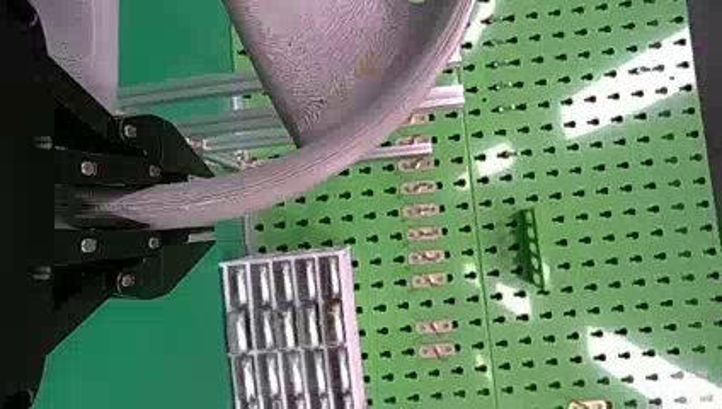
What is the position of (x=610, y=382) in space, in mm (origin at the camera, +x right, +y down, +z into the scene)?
(514, 363, 755)

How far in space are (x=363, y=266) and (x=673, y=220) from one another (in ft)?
2.167

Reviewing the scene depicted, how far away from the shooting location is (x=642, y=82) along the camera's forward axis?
0.779m

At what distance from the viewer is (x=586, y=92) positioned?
785 millimetres

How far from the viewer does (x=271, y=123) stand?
39.6cm

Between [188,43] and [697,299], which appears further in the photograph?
[697,299]

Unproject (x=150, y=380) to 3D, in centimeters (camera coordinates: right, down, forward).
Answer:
(-26.1, 21.3, 44.8)

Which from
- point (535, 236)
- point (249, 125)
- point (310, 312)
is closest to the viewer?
point (249, 125)

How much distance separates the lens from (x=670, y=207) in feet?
2.514

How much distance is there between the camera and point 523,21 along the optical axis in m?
0.798

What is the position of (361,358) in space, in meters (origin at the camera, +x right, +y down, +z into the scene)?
(-0.002, 0.326, 0.794)

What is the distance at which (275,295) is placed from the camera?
25.57 inches

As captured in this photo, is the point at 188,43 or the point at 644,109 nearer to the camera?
the point at 188,43

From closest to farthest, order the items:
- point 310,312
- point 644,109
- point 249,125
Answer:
point 249,125 < point 310,312 < point 644,109

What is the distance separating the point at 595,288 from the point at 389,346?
1.491 feet

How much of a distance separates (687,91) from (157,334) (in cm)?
108.6

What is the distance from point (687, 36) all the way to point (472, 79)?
1.513ft

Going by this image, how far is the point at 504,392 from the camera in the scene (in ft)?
2.512

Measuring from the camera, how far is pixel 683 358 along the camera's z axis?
74.9 centimetres

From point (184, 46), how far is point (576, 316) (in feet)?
3.008

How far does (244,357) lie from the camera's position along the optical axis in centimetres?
64.3

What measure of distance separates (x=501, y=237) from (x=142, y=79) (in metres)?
0.705

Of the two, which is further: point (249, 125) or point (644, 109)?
point (644, 109)
